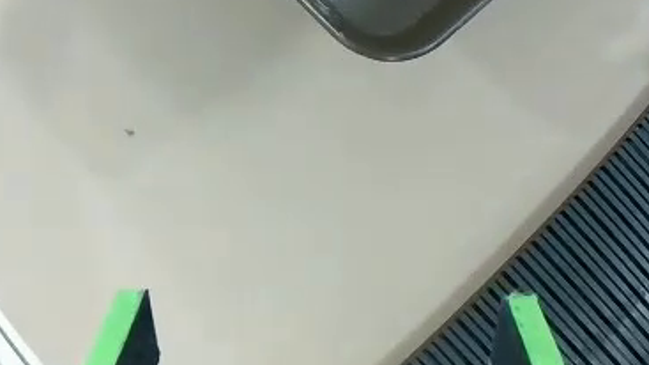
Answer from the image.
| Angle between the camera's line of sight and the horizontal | 84° |
